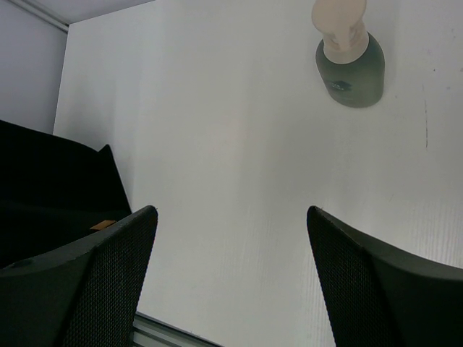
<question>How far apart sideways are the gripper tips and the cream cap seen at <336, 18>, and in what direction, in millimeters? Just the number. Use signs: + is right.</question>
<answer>95</answer>
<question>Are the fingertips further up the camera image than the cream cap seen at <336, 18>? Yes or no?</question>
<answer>no</answer>
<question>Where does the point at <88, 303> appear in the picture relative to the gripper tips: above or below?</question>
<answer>below</answer>
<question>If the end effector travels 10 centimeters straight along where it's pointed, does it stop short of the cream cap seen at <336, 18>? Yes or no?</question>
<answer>yes</answer>
